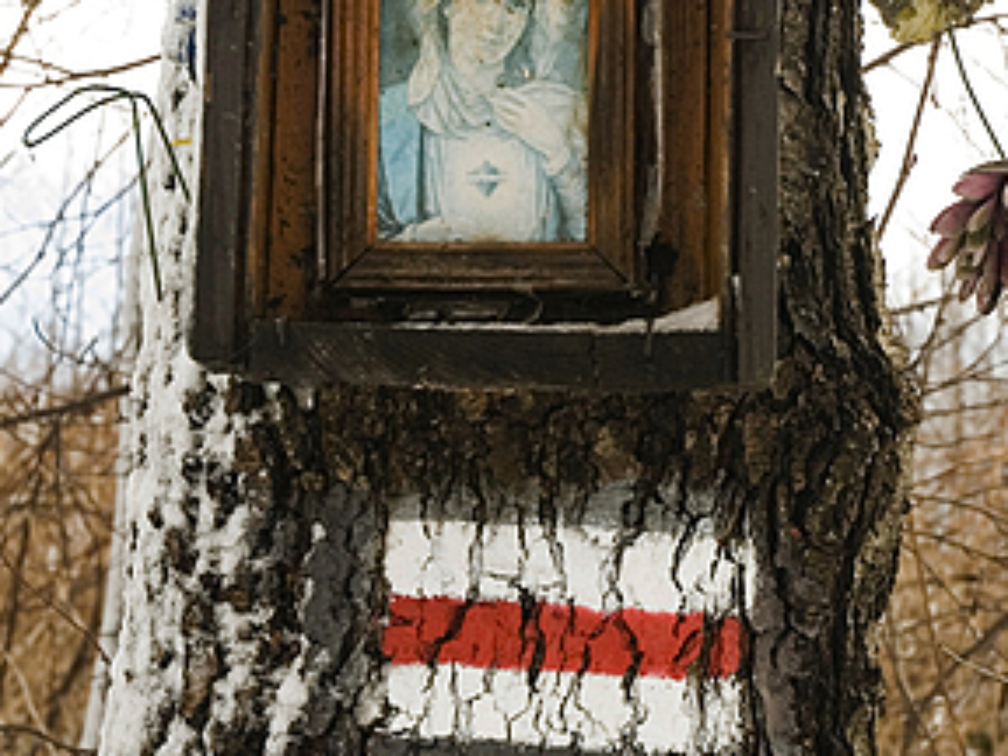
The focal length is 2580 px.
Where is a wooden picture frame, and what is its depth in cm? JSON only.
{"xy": [481, 78], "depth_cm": 103.0}
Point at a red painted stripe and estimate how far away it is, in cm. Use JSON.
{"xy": [561, 638], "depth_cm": 109.5}
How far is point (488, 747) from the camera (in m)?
1.086
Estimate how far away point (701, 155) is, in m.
1.032
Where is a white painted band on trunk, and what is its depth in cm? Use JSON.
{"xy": [561, 708], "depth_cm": 109.0}
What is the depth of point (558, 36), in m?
1.032
